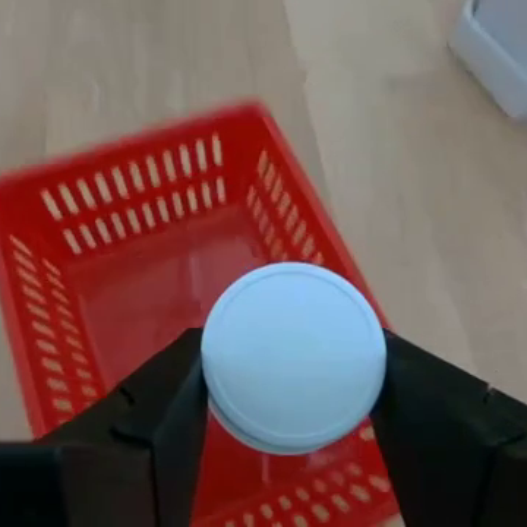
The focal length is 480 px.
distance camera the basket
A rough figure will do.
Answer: about 205mm
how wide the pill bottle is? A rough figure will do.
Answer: about 35mm
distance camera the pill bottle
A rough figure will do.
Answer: about 88mm
